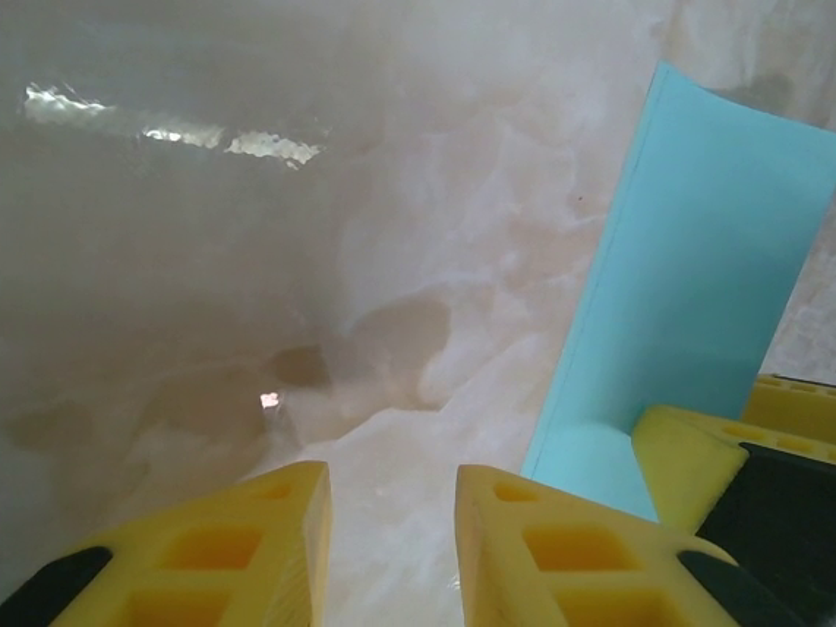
- the paper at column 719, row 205 relative to gripper: 101 millimetres to the right, 14 millimetres up, 102 millimetres forward
